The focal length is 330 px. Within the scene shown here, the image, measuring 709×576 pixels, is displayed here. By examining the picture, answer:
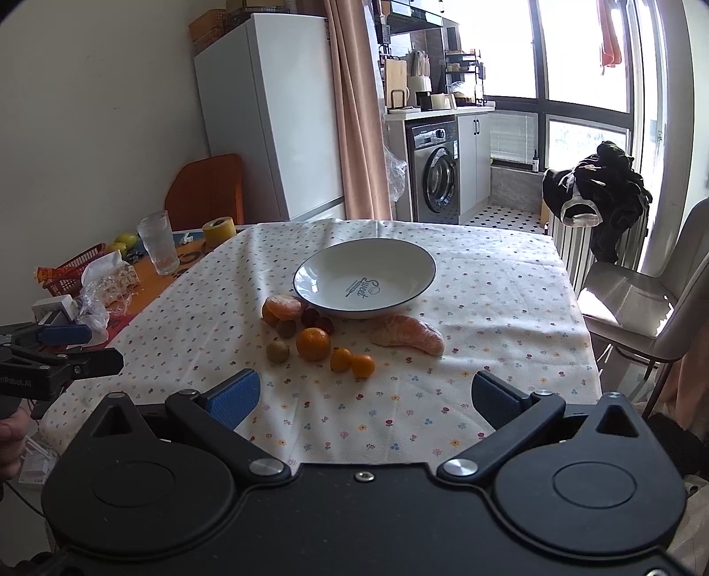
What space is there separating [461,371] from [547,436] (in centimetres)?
28.5

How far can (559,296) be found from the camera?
0.429m

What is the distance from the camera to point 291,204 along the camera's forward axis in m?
1.266

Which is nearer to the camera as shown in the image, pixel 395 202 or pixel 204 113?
pixel 204 113

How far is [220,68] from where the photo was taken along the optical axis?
1061mm

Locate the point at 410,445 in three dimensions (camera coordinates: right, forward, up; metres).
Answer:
(0.042, 0.279, -0.141)

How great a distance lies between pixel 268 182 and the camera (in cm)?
123.1

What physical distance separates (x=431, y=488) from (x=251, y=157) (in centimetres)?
140.1

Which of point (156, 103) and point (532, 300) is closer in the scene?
point (532, 300)

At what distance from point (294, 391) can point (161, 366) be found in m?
0.216

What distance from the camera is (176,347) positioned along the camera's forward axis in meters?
0.432

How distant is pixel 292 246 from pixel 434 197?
1563mm

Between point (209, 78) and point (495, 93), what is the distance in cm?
236.8

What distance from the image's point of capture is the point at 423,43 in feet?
7.747

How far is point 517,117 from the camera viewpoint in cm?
236.7

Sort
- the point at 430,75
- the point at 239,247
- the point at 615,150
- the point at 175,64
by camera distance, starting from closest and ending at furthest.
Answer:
the point at 239,247, the point at 615,150, the point at 175,64, the point at 430,75

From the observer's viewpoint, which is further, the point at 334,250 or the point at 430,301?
the point at 334,250

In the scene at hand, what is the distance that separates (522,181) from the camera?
2.525 meters

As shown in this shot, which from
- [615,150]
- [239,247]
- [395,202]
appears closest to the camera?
[239,247]

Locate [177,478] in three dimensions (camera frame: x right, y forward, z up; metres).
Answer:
(-0.035, 0.047, -0.035)

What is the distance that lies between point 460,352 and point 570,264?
3.825 ft

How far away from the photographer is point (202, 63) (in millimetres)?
1113

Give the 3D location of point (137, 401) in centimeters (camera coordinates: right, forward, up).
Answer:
(-29.5, 33.9, -14.2)
